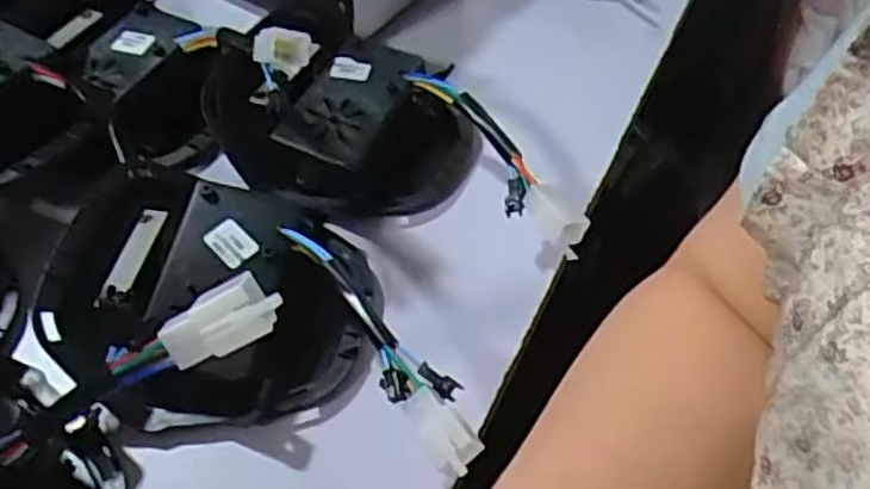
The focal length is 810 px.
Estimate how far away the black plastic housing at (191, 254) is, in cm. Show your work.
Opposite edges: (32, 326), (362, 326)
Actual size: about 14.6 cm
Size in the image = 362 - 32 = 330 px
Depth = focal length * actual size / size in the image = 810 * 14.6 / 330 = 35.8 cm
